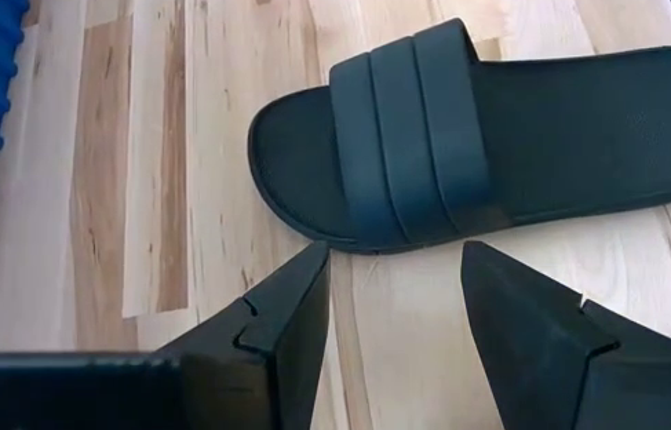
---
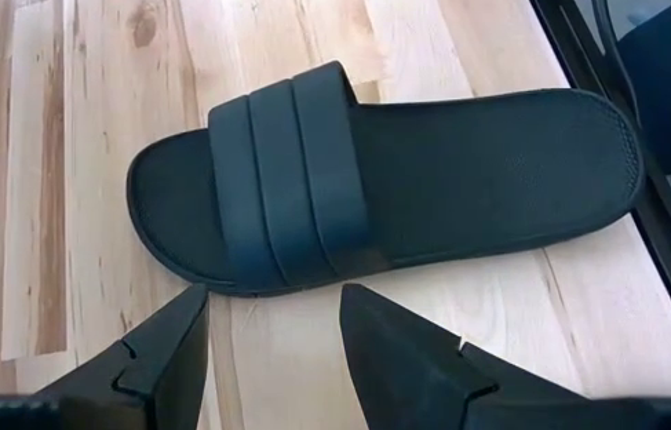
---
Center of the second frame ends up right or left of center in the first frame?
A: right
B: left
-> A
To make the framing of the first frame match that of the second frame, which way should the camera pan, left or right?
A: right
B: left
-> A
